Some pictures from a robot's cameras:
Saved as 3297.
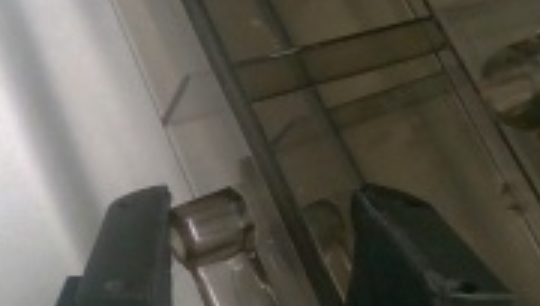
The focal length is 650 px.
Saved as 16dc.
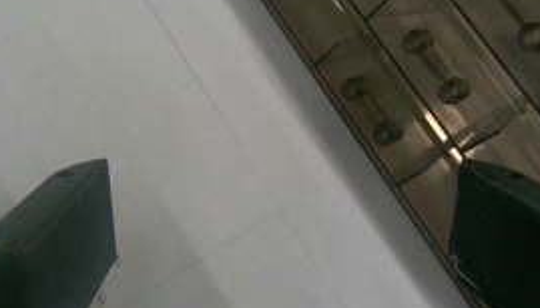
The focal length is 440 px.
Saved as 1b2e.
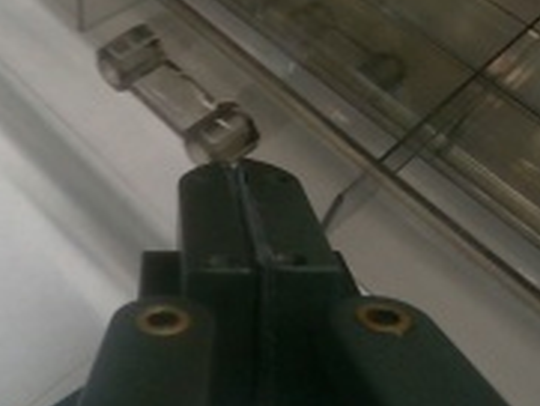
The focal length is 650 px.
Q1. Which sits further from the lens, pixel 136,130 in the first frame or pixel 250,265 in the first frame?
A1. pixel 136,130 in the first frame

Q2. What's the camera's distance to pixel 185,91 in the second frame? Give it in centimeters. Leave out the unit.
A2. 16.7

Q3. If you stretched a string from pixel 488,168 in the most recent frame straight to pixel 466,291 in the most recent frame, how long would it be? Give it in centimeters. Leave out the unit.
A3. 3.5

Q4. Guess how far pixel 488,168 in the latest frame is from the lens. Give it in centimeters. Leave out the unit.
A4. 18.3

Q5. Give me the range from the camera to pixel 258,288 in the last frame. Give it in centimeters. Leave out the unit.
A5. 7.7

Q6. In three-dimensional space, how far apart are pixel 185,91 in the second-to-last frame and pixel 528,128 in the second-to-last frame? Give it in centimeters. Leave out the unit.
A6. 13.3

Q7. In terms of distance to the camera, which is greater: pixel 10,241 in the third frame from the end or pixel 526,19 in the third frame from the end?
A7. pixel 10,241 in the third frame from the end

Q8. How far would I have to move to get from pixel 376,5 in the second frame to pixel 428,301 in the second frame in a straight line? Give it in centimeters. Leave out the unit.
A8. 13.0

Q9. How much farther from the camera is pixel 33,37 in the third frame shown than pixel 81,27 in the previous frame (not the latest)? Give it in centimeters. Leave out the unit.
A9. 3.1

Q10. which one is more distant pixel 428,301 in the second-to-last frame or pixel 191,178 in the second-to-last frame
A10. pixel 428,301 in the second-to-last frame

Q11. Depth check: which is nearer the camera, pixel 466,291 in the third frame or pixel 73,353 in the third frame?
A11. pixel 73,353 in the third frame

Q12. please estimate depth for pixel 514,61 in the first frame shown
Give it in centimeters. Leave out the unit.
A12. 8.4

